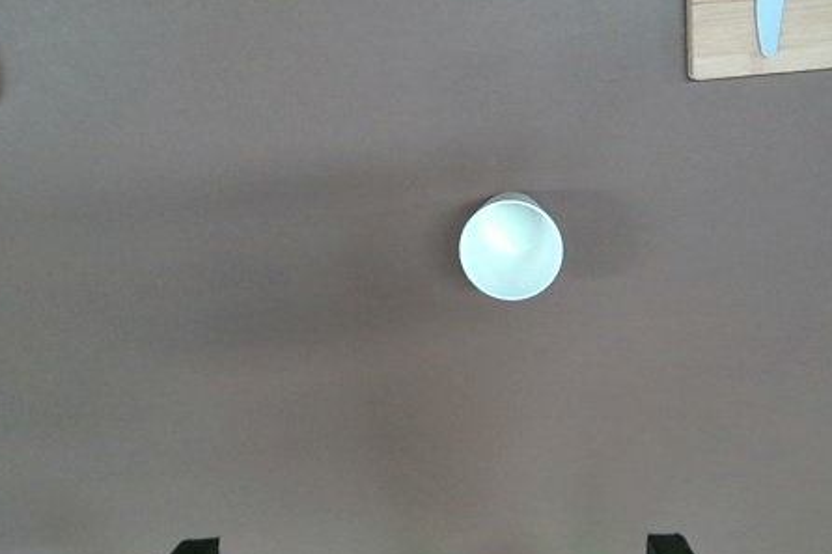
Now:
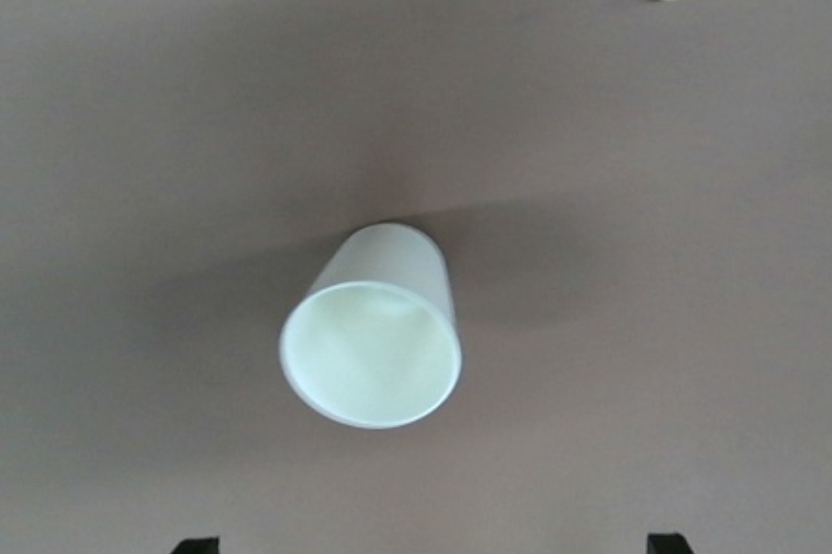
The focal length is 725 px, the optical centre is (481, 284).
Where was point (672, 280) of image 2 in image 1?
[685, 255]
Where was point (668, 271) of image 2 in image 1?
[683, 248]
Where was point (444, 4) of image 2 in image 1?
[573, 67]
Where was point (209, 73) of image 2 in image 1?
[432, 88]
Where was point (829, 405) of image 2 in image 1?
[781, 361]
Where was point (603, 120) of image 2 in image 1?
[653, 145]
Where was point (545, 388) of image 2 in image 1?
[595, 323]
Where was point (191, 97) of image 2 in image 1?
[417, 100]
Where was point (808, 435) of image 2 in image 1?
[766, 383]
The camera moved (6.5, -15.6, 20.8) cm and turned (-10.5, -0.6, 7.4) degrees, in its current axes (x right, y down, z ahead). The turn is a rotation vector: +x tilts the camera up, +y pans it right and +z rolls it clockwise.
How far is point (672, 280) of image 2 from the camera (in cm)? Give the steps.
In image 1: (685, 255)
Lens distortion: small
Corrected for the turn = (685, 255) rotated by (10.5, 0.6, -7.4) degrees = (685, 92)
Disparity in y = 92 - 280 = -188 px
Pixels from centre = 92 - 284 = -192 px
Depth = (focal length × move down - pixels from centre × move ahead) / disparity = (725 × (-15.6) - (-192) × 20.8) / (-188) = (-11310 - (-3993.6)) / (-188) = -7316.4 / (-188) = 38.9 cm
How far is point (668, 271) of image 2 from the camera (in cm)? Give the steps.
In image 1: (683, 248)
Lens distortion: small
Corrected for the turn = (683, 248) rotated by (10.5, 0.6, -7.4) degrees = (682, 85)
Disparity in y = 85 - 271 = -186 px
Pixels from centre = 85 - 284 = -199 px
Depth = (focal length × move down - pixels from centre × move ahead) / disparity = (725 × (-15.6) - (-199) × 20.8) / (-186) = (-11310 - (-4139.2)) / (-186) = -7170.8 / (-186) = 38.6 cm
